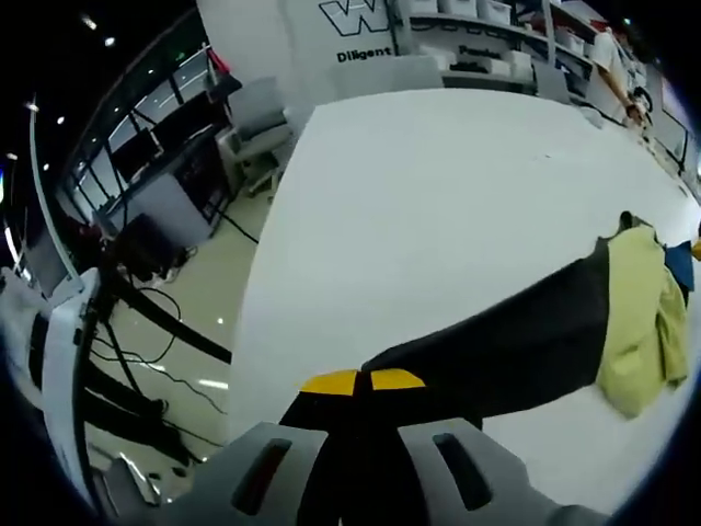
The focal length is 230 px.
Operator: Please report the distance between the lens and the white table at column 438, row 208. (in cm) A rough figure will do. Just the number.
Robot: 25
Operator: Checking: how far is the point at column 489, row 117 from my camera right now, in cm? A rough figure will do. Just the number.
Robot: 41
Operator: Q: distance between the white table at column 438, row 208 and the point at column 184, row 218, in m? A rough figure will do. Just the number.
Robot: 1.88
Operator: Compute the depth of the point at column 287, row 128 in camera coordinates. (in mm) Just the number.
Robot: 1608
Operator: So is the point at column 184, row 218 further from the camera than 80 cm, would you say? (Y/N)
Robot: Y
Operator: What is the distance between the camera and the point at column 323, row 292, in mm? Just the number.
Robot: 212
